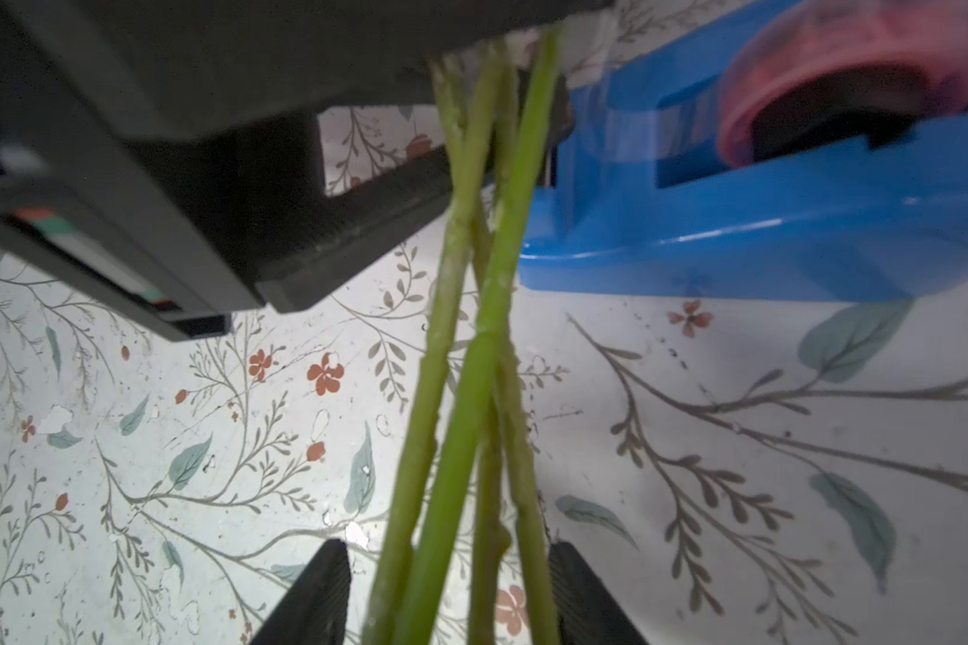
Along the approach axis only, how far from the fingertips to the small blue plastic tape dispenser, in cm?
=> 1.2 centimetres
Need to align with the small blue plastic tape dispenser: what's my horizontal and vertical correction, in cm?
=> right: 7.6 centimetres; up: 7.6 centimetres
